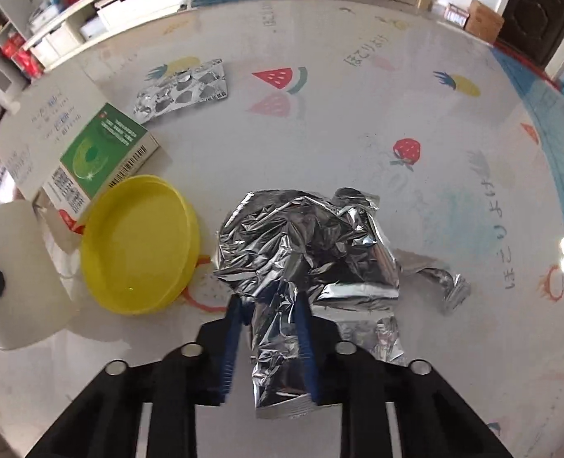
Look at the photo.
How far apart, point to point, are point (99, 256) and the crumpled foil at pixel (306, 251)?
5.4 in

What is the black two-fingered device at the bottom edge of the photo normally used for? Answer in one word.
Gripping

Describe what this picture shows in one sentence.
A black gripper reaches toward a crumpled piece of silver foil on a table decorated with fruit pictures, with a round yellow object, a green and white box and a silver blister pack nearby.

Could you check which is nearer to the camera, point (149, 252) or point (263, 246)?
point (263, 246)

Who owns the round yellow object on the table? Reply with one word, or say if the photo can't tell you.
Unknown

